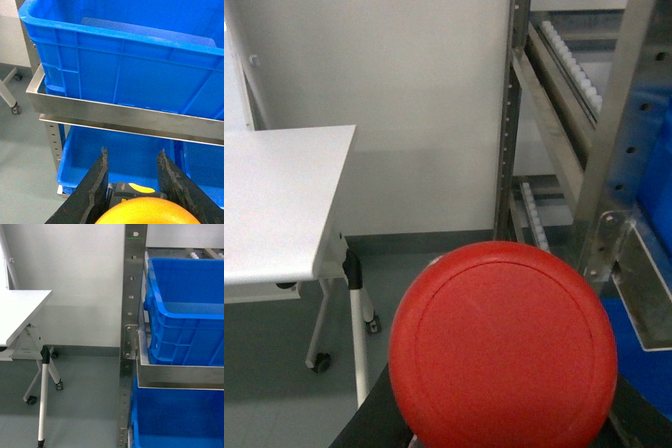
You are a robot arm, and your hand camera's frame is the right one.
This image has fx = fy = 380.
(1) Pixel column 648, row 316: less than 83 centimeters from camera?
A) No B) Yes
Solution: B
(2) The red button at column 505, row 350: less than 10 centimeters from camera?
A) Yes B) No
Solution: A
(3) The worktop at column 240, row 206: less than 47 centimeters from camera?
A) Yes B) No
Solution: B
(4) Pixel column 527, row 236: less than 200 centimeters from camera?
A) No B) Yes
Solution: B
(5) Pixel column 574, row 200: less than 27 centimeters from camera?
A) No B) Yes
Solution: A
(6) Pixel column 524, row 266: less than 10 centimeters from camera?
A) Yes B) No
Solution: A
